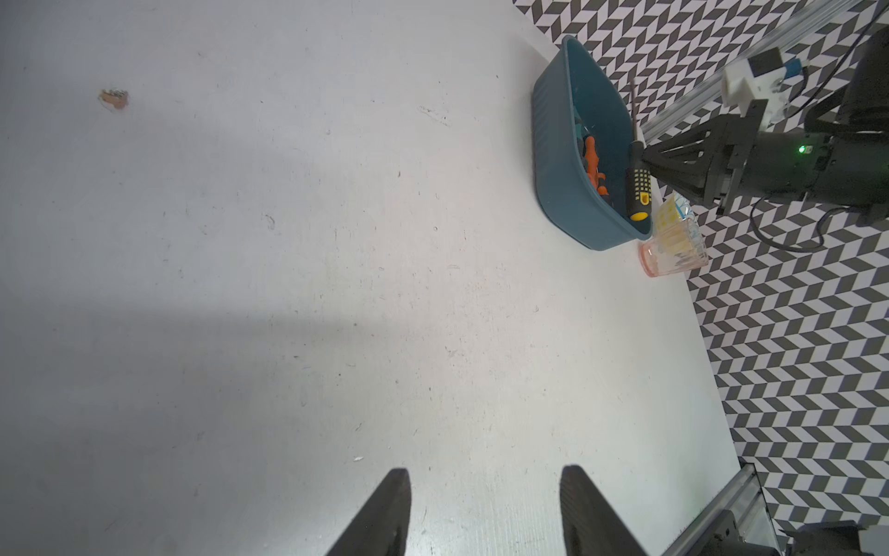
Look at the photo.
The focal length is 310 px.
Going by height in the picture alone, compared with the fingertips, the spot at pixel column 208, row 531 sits lower.
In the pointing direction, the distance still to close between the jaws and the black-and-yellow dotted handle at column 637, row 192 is 0.33 m.
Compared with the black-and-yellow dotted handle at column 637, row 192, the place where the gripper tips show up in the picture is lower.
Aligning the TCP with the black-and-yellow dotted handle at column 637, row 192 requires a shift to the right.
